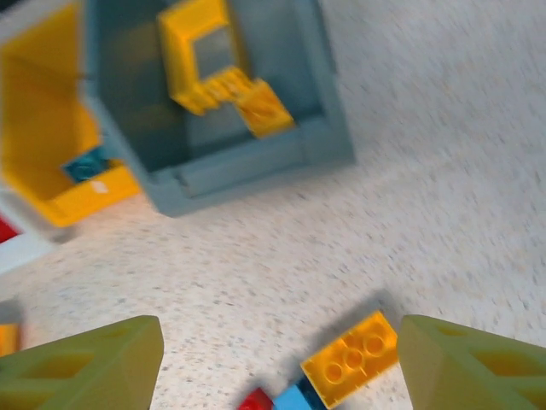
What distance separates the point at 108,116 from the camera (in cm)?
21.4

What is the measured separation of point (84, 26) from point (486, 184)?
295 mm

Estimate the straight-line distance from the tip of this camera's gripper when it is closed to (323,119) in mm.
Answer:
150

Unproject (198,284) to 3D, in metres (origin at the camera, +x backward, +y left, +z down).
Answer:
(-0.283, 0.064, 0.065)

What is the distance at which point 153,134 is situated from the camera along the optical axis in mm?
256

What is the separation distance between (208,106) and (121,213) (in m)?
0.135

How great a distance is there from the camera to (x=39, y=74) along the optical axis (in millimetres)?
340

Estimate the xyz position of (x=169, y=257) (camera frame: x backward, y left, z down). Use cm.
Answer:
(-29.8, 9.4, 4.4)

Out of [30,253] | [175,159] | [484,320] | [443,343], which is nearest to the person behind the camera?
[443,343]

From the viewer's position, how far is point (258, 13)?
1.058 feet

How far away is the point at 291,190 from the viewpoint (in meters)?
0.275

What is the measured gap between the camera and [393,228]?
24.3cm

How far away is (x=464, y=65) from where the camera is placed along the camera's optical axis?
0.253 metres

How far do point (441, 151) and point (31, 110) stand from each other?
37.0cm

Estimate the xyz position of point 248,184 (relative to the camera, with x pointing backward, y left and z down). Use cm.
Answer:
(-23.9, 1.8, -1.7)

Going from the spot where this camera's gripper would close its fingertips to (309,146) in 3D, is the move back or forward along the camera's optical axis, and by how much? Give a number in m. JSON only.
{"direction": "forward", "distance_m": 0.124}

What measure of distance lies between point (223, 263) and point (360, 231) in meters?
0.114

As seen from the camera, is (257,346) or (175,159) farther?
(175,159)

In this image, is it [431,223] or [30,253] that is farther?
[30,253]

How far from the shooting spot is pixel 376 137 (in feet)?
0.861

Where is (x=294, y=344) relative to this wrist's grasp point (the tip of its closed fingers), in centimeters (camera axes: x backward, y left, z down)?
(-15.4, -1.4, 6.6)

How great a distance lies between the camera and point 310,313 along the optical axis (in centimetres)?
24.8

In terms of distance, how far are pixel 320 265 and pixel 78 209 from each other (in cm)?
22.0

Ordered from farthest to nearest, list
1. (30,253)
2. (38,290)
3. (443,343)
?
1. (38,290)
2. (30,253)
3. (443,343)

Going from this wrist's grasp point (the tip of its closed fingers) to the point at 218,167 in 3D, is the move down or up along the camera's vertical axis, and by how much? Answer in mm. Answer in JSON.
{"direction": "up", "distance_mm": 63}

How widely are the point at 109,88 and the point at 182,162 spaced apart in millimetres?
85

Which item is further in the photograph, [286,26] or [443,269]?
[286,26]
